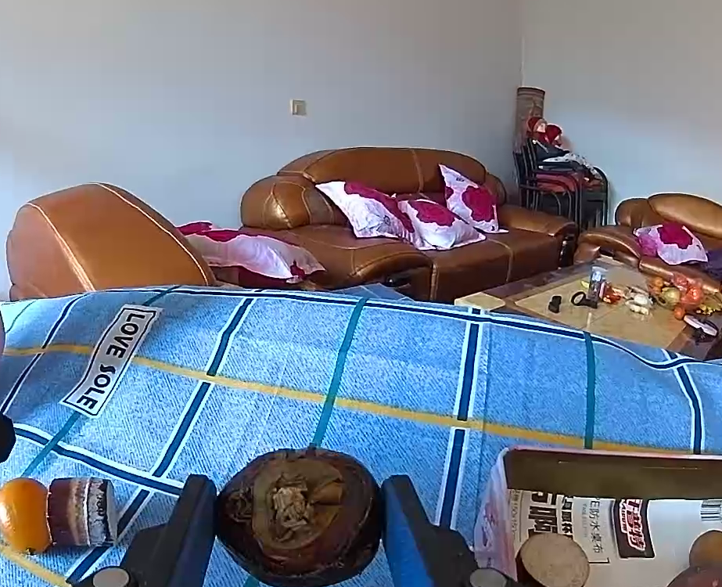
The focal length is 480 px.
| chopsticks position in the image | not in this picture |
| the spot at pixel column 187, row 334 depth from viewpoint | 0.31m |
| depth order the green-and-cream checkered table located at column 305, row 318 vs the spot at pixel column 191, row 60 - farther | no green-and-cream checkered table in view |
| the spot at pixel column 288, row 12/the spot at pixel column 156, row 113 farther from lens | the spot at pixel column 288, row 12 |
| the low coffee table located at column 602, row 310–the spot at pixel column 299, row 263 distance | 1.05m |
